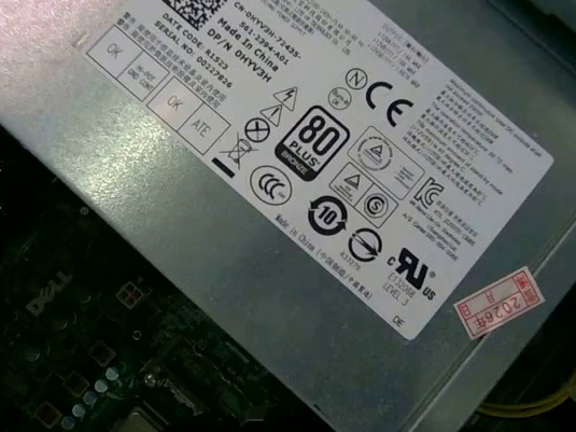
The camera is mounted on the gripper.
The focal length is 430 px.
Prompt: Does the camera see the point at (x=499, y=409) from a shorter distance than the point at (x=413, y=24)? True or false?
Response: False.

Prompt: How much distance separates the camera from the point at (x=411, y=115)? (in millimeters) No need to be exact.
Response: 77 millimetres.

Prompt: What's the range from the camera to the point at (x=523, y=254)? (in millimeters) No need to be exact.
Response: 77 millimetres.

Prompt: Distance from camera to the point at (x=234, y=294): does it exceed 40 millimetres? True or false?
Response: True.

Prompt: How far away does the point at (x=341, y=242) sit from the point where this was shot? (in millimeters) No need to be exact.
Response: 75 millimetres.

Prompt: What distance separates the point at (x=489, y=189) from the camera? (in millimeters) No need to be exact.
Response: 77 millimetres.

